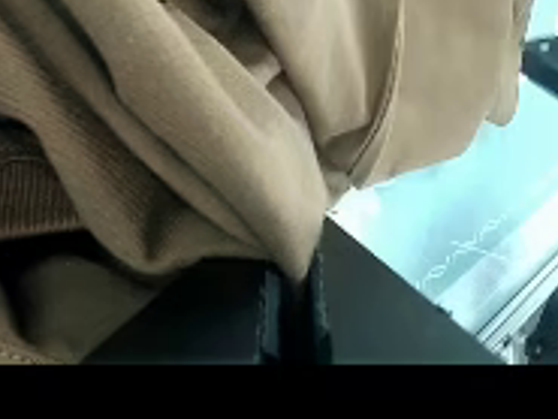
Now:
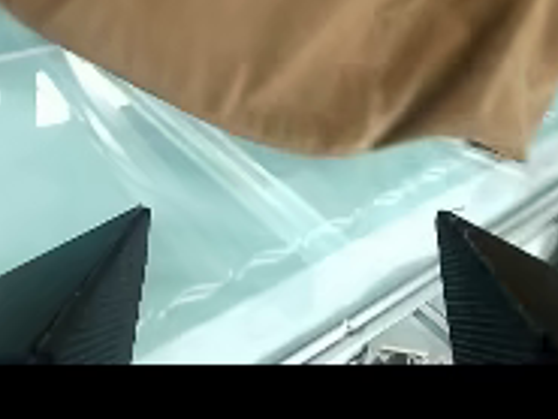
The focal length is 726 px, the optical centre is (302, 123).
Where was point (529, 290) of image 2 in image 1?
on the gripper
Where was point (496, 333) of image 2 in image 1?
on the gripper
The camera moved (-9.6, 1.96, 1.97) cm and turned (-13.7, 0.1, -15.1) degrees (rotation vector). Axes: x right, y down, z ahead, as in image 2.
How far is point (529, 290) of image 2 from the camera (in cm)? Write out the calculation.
Match in image 1: it moves with the camera, so can't triangulate
Estimated depth ≈ 8.9 cm
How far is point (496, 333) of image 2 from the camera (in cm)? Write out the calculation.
Match in image 1: it moves with the camera, so can't triangulate
Estimated depth ≈ 9.3 cm
